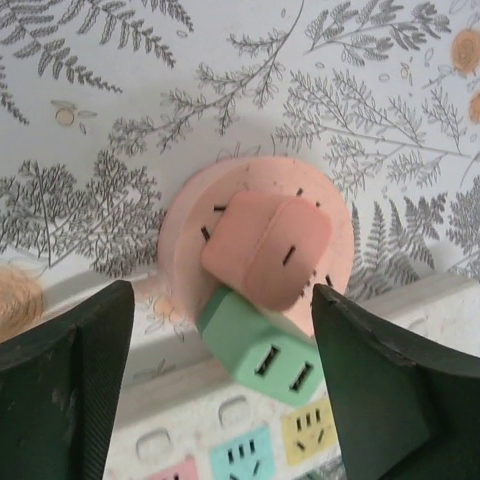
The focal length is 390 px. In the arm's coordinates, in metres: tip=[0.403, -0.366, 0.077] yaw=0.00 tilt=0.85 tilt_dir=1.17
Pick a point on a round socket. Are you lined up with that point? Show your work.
Round socket: pixel (187, 210)
Where the gripper would land if lowered straight down: (195, 276)
Gap right in the image: about -0.002 m
Gap up in the image: about 0.030 m
Image right, in the arm's axes = (cos(yaw), sin(yaw)) = (cos(0.00), sin(0.00)) = (1.000, 0.000)
Image up, in the arm's axes = (-sin(yaw), cos(yaw)) = (0.000, 1.000)
Move = gap right * image right + gap up * image up = -0.002 * (1.000, 0.000) + 0.030 * (0.000, 1.000) = (-0.002, 0.030) m
New position = tip + move = (0.403, -0.366) + (-0.002, 0.030) = (0.401, -0.336) m
Distance to move = sqrt((-0.002)^2 + 0.030^2) = 0.030 m
Lined up (within 0.02 m)? 0.030 >= 0.02, so no
